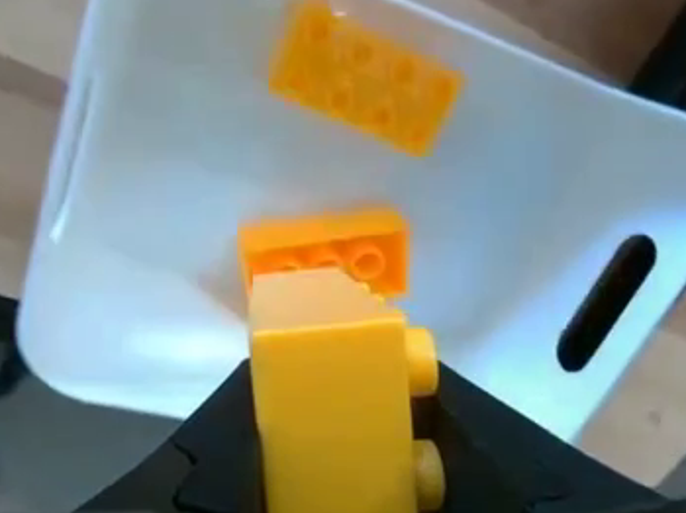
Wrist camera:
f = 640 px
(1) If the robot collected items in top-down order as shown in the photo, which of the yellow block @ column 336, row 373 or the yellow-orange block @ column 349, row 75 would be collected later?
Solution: The yellow block.
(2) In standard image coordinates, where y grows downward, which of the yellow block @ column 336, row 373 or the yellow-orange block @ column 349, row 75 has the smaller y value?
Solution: The yellow-orange block.
